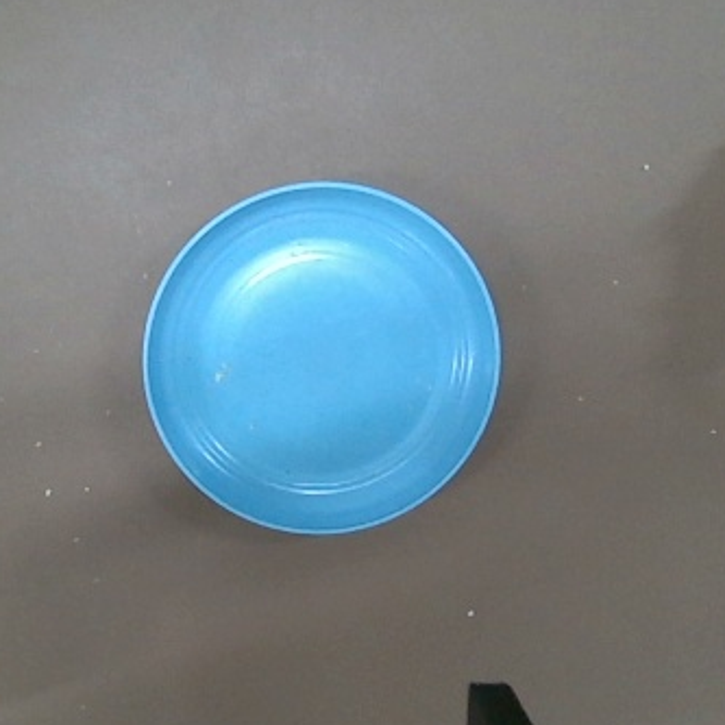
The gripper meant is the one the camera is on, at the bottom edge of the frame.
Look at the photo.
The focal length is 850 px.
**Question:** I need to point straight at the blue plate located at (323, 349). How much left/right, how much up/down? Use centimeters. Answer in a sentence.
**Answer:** I'd say 3.7 centimetres to the right and 5.2 centimetres up.

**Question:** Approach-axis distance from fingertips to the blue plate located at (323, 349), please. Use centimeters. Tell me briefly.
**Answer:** Something like 32.4 centimetres.

